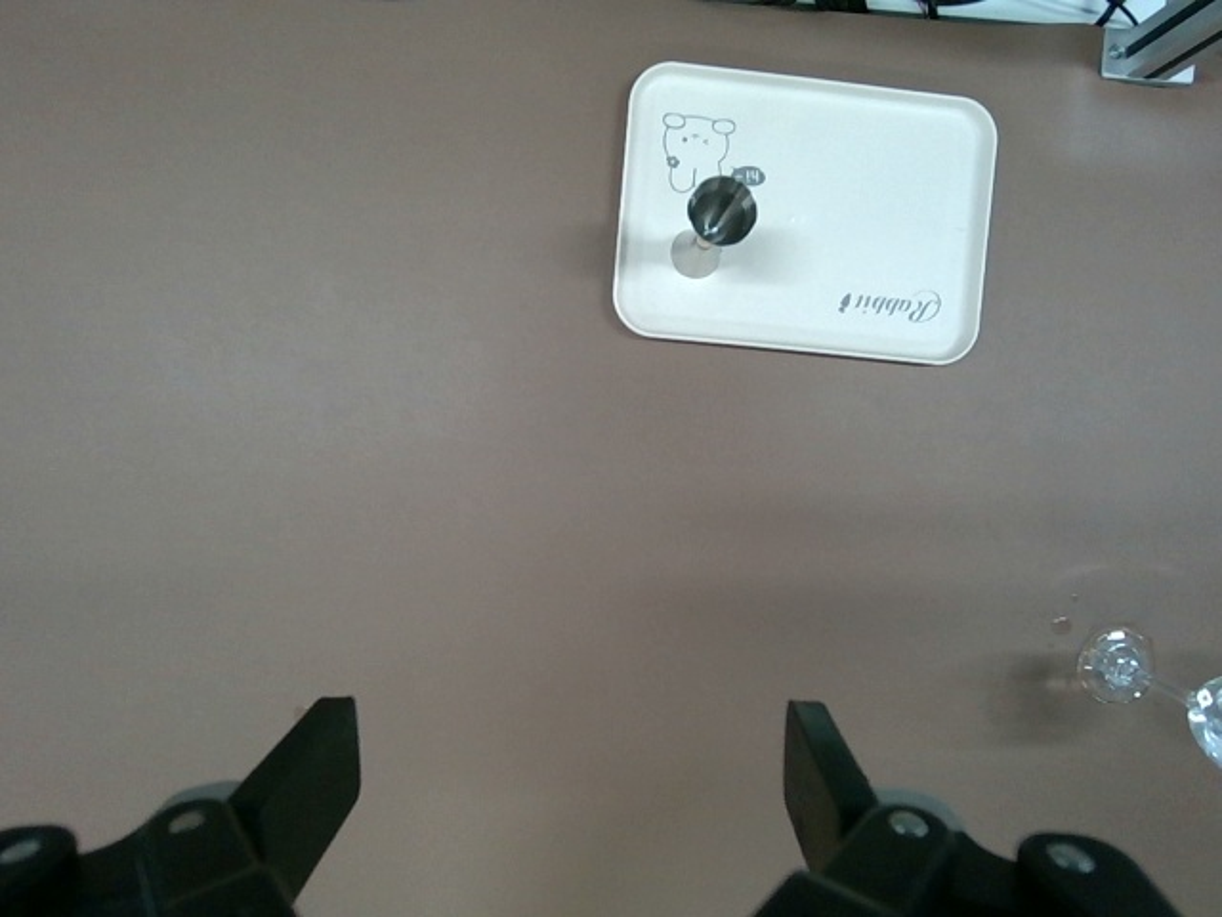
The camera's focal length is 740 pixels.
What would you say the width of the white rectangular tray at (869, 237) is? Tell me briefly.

Around 0.308 m, I'd say.

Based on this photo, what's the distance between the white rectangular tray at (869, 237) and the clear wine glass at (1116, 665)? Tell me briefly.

Estimated: 0.434 m.

